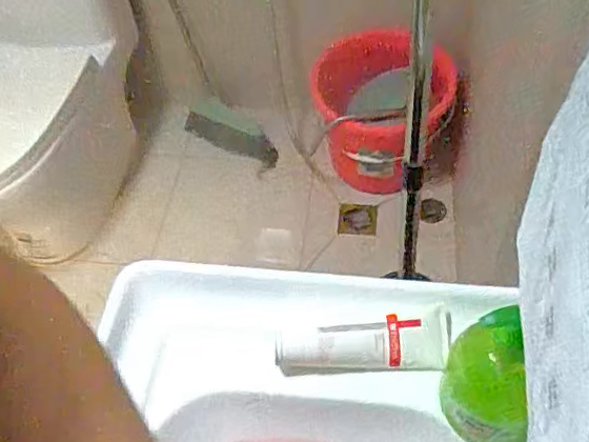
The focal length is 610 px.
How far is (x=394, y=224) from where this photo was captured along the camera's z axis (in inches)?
75.90

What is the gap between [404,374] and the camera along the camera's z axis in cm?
57.7

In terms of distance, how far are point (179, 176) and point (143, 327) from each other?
1567 mm

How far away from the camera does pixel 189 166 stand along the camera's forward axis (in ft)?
6.906

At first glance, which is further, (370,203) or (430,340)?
(370,203)

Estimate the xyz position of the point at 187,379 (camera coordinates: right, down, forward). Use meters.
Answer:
(-0.103, 0.153, 0.589)

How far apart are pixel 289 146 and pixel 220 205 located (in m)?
0.383

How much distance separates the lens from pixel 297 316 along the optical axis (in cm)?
59.4

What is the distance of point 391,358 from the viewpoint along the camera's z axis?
1.900ft

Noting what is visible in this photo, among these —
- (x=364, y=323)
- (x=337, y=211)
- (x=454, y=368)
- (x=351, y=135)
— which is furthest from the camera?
(x=337, y=211)

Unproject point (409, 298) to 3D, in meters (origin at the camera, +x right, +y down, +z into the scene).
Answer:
(0.113, 0.076, 0.597)

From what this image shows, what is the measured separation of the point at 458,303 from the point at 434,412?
10.8 centimetres

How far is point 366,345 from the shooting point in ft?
1.874

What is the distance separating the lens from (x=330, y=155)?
1887mm

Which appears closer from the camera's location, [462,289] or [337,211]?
[462,289]

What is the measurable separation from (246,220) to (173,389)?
161.0 centimetres

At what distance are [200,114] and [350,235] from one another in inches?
24.93

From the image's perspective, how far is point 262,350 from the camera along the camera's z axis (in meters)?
0.589

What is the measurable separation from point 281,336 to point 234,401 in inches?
2.97

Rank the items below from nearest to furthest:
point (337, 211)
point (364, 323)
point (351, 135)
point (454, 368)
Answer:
point (454, 368), point (364, 323), point (351, 135), point (337, 211)

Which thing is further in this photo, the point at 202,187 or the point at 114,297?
the point at 202,187

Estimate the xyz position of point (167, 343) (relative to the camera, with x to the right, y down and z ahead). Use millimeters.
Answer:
(-126, 122, 606)

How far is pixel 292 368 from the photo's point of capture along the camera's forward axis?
579 mm
